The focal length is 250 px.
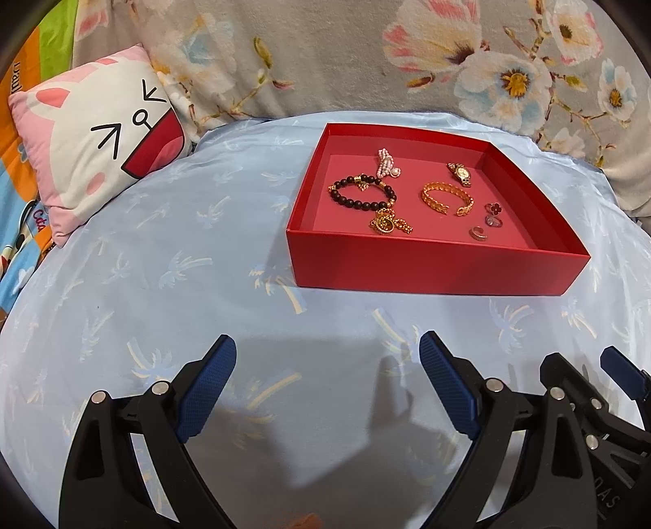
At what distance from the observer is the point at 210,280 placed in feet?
0.588

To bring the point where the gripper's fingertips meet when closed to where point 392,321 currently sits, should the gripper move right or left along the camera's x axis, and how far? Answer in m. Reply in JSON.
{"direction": "right", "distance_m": 0.042}

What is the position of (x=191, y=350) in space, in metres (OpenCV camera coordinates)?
(-0.086, 0.055, 0.137)

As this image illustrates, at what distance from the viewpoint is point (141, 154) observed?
332mm

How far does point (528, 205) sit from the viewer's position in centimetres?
20.5

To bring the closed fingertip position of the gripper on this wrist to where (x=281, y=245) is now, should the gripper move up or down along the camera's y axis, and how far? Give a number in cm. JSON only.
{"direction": "up", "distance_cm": 5.1}

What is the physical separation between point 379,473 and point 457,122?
522mm

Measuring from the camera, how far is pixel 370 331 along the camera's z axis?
147 mm

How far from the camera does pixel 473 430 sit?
0.179 feet

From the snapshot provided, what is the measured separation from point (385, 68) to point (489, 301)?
416 millimetres

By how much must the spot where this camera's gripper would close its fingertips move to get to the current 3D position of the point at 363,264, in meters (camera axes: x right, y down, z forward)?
(0.023, -0.035, 0.018)

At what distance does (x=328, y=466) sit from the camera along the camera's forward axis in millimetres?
92

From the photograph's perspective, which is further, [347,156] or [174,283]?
[347,156]

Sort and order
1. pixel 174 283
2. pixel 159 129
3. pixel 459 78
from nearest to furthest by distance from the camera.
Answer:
pixel 174 283 < pixel 459 78 < pixel 159 129

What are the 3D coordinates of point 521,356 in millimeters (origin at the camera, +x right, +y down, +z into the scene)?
(132, 62, 122)

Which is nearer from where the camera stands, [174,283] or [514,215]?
[174,283]

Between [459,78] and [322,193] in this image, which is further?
[459,78]

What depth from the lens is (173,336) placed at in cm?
14.4

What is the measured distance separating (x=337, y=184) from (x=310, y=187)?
0.219 feet

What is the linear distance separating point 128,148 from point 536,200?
1.946 ft

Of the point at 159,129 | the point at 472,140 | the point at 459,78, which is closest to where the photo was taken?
the point at 472,140

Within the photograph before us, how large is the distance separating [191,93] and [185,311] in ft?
1.702

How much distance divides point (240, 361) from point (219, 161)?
308 millimetres

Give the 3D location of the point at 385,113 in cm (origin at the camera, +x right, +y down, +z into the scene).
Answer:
(11.0, -27.4, 38.8)

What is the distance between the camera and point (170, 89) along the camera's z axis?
38.2 cm

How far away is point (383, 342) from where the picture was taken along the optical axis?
0.463ft

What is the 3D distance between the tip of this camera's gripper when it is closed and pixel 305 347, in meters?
0.021
